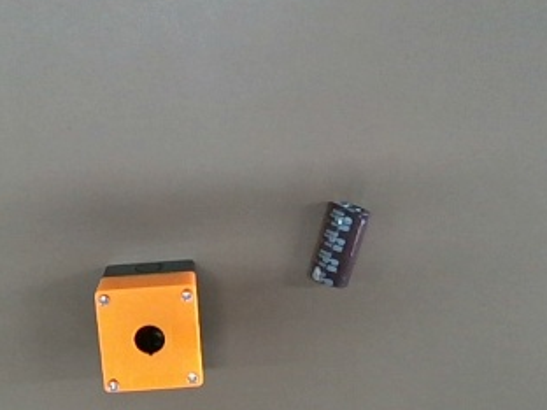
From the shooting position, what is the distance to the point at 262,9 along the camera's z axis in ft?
1.638

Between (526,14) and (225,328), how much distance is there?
0.333 meters

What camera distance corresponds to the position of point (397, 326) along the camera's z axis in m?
0.567

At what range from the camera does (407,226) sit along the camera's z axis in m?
0.549

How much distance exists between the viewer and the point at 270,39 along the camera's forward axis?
1.655ft

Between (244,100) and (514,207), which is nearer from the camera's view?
(244,100)

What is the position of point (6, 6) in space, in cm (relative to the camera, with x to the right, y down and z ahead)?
(-19.6, -14.6, 47.6)

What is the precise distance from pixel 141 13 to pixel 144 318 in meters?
0.222

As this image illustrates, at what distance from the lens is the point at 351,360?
56.8 centimetres

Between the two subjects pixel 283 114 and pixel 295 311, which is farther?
pixel 295 311

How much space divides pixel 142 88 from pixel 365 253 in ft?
0.710

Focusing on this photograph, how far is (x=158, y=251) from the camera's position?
530mm

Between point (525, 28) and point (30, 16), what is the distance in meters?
0.368

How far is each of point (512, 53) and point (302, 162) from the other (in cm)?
17.7

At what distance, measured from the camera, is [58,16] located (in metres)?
0.482

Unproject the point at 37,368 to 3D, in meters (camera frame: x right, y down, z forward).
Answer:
(-0.192, 0.134, 0.538)

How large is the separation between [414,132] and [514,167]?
85 millimetres

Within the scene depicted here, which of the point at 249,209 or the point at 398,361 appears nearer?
the point at 249,209

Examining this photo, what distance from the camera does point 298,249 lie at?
54.3cm

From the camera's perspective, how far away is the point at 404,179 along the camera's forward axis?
0.540m

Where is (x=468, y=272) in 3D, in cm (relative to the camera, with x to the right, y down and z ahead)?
(15.4, 5.4, 56.4)
